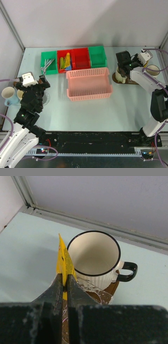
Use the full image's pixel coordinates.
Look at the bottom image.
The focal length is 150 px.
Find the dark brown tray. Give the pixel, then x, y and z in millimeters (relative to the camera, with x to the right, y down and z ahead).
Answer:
[114, 288], at (61, 59, 320)

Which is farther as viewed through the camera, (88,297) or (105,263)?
(105,263)

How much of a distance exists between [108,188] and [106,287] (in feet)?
0.810

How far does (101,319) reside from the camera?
33 millimetres

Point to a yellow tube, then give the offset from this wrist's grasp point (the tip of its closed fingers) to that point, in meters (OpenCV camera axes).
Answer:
(64,260), offset (0.000, -0.018, -0.006)

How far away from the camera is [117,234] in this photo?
0.443m

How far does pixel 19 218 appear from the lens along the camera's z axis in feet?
1.600

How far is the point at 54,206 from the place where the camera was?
521 millimetres

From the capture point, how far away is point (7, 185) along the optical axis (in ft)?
1.484

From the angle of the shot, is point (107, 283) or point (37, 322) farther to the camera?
point (107, 283)

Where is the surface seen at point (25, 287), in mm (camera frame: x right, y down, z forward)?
(-148, 70, 361)

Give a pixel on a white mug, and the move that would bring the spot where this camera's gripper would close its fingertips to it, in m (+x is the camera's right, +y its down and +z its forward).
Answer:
(95, 256), offset (0.040, -0.024, 0.163)

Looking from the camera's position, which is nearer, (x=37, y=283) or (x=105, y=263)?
(x=105, y=263)

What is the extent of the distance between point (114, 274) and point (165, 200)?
0.215m

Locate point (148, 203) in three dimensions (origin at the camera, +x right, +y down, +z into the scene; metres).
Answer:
(0.154, -0.135, 0.381)

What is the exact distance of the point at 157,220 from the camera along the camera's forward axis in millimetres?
411

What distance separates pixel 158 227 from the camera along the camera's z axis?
426 millimetres

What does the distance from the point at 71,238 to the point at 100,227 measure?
9.9cm

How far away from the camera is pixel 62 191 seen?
1.475ft

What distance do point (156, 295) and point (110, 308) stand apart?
336 mm
